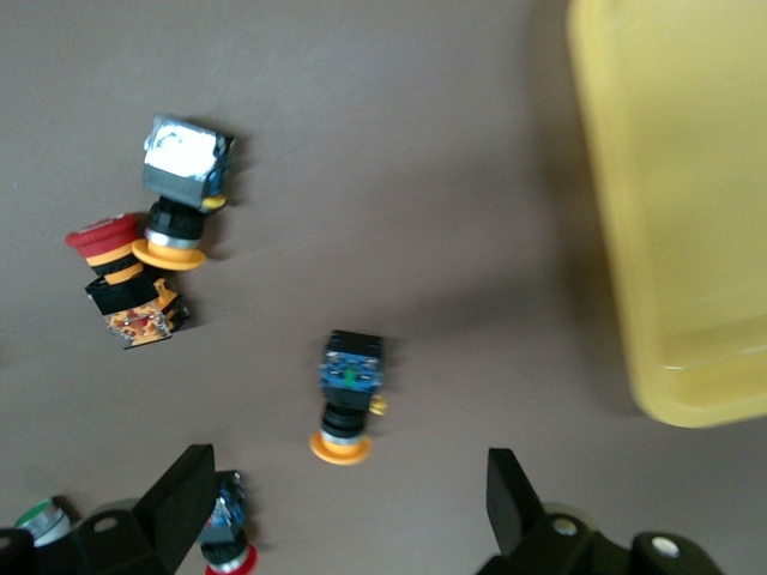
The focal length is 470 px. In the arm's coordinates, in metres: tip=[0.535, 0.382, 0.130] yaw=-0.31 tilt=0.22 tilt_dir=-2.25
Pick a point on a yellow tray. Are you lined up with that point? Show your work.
Yellow tray: pixel (672, 72)
Going straight down, the gripper lands at: (383, 316)
Error right in the picture ≈ 0.151 m
Error up in the picture ≈ 0.138 m
Picture right, in the arm's axes = (cos(yaw), sin(yaw)) = (cos(-0.31), sin(-0.31)) = (0.952, -0.305)
Picture up, in the arm's axes = (-sin(yaw), cos(yaw)) = (0.305, 0.952)
Move = error right · picture right + error up · picture up = 0.151 · (0.952, -0.305) + 0.138 · (0.305, 0.952) = (0.186, 0.085) m
Target = tip + move = (0.535, 0.382) + (0.186, 0.085) = (0.721, 0.467) m
Length of the move = √(0.186² + 0.085²) = 0.205 m
Lined up (within 0.02 m)? 0.205 ≥ 0.02, so no
